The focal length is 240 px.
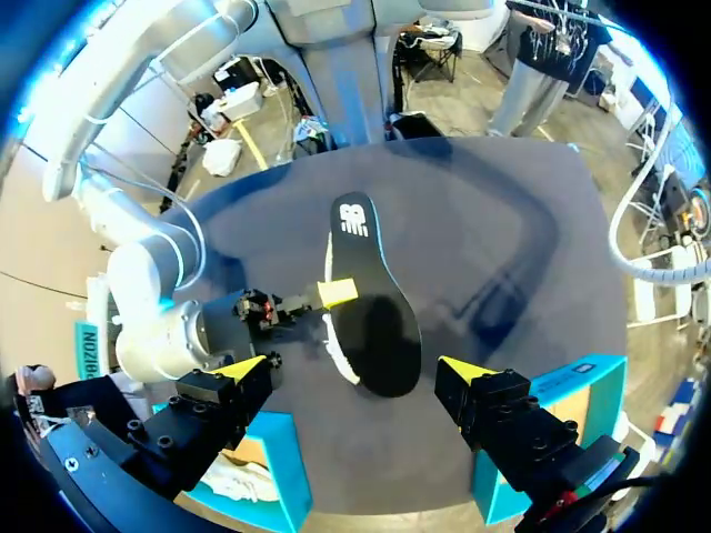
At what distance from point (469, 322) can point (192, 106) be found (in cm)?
302.9

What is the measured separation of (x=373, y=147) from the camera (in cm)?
55.4

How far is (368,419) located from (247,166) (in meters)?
1.91

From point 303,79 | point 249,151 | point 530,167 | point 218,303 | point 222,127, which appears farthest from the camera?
point 222,127

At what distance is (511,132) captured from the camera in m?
1.25

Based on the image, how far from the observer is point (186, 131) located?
183.2cm

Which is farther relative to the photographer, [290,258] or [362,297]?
[290,258]

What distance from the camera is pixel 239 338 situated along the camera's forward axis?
213 millimetres

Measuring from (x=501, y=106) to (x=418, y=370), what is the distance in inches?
68.73

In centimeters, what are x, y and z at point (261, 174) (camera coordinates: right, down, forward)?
(-26.5, -28.0, 59.9)

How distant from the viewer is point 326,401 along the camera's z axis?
1.454ft

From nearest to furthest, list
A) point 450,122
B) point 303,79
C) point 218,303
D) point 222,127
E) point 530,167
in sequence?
point 218,303 → point 530,167 → point 303,79 → point 450,122 → point 222,127

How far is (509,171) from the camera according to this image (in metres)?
0.48

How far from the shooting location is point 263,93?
1818mm

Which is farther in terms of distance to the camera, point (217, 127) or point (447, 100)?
point (217, 127)

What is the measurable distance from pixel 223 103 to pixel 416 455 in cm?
281.4

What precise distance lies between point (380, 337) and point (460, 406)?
16.7 cm

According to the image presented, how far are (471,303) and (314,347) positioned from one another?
33.8 centimetres

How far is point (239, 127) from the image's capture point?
5.913ft

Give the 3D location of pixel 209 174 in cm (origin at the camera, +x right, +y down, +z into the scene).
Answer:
(-131.3, -88.5, 171.2)

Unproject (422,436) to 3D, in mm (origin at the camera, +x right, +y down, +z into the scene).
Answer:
(146, 348, 391)

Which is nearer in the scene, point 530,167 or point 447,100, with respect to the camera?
point 530,167

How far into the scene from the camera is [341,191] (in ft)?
1.77
